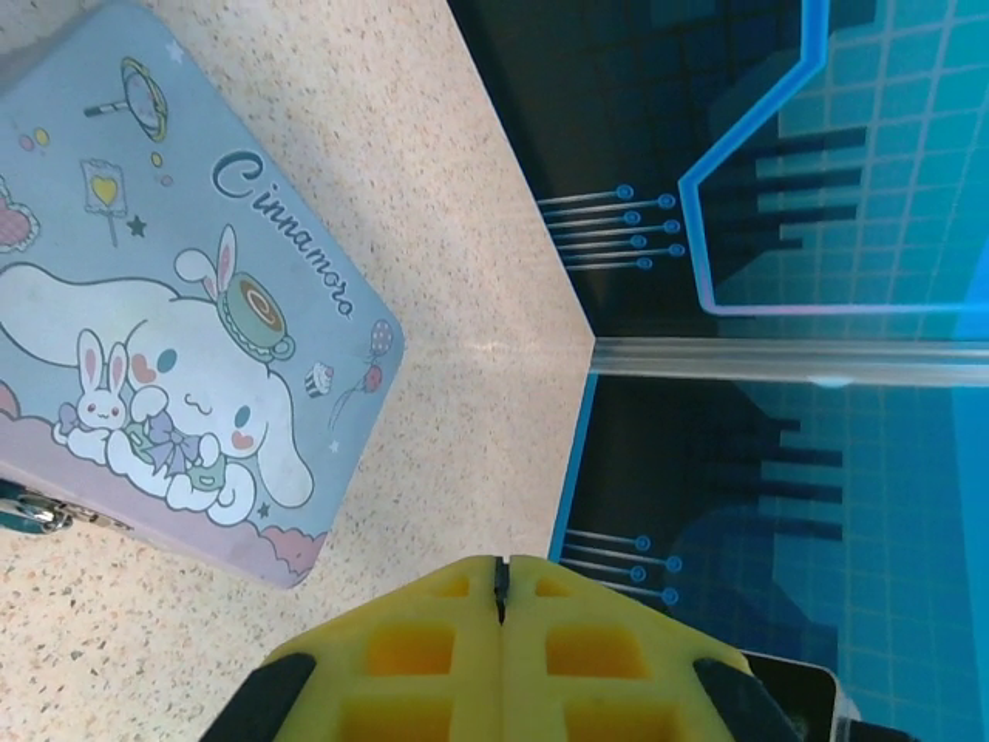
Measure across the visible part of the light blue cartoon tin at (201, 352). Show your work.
Physical size: about 15.6 cm
Endpoints: (201, 73), (201, 555)
Size in the image = 555 - 73 = 482 px
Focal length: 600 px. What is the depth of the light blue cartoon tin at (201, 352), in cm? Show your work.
Depth = focal length * physical size / size in the image = 600 * 15.6 / 482 = 19.4 cm
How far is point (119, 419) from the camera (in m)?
0.172
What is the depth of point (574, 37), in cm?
48.8
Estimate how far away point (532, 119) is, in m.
0.567
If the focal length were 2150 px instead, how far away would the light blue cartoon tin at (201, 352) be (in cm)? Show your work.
Depth = focal length * physical size / size in the image = 2150 * 15.6 / 482 = 69.6 cm
